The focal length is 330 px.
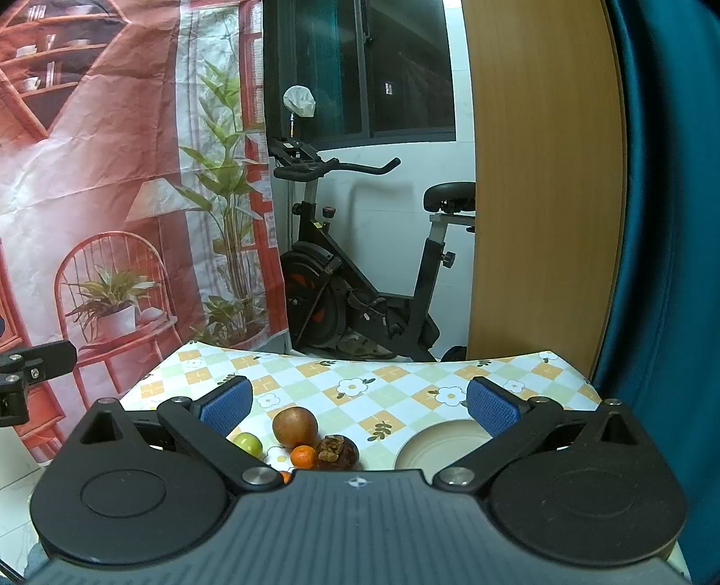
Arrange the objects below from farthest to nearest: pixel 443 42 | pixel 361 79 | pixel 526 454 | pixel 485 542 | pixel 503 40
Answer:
pixel 361 79, pixel 443 42, pixel 503 40, pixel 526 454, pixel 485 542

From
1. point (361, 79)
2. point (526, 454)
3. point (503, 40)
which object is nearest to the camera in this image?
point (526, 454)

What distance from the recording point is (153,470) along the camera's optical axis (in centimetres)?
5.0

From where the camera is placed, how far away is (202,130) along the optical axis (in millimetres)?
948

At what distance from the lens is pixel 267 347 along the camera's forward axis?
4.443ft

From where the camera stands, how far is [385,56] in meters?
1.300

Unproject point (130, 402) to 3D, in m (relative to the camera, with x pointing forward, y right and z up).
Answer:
(0.533, -0.441, -0.213)

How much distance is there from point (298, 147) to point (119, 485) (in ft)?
4.674

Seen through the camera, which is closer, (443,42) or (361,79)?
(443,42)

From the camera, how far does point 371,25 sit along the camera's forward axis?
1.267m

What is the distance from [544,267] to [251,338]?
3.489 ft

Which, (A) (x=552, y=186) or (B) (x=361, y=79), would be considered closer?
(A) (x=552, y=186)

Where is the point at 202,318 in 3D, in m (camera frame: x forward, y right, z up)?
(1.094, -0.529, -0.085)

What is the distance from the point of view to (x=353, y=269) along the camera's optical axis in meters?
1.280

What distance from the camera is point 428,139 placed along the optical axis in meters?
1.224

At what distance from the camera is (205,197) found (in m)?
1.022

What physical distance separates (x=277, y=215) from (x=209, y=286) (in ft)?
1.757

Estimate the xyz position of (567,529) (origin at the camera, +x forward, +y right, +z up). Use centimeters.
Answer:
(3.5, 3.3, -3.7)

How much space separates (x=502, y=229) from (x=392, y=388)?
0.368 metres

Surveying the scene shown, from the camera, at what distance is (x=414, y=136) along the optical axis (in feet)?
4.242

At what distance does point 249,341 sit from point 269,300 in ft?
0.600

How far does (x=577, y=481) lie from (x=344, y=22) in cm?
194.0

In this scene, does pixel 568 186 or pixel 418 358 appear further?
pixel 418 358
